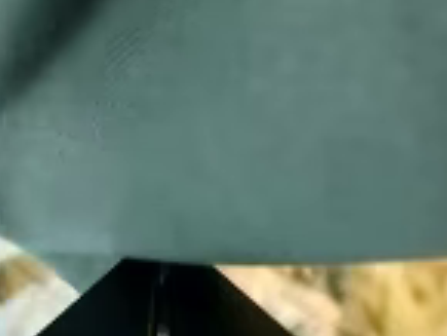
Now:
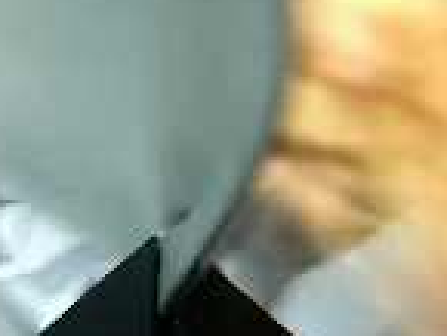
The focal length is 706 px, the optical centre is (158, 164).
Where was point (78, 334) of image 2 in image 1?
on the gripper
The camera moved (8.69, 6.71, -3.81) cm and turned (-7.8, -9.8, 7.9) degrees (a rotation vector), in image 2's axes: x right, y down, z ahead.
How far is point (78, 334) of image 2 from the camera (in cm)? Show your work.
In image 1: it moves with the camera, so can't triangulate
Depth ≈ 14.1 cm
